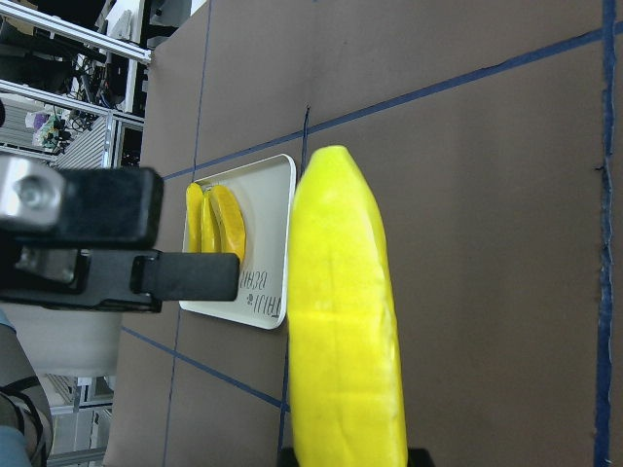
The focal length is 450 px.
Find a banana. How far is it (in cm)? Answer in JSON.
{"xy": [347, 404], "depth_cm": 13.1}
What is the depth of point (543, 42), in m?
0.399
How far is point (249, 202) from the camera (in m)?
0.777
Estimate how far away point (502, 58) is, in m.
0.429
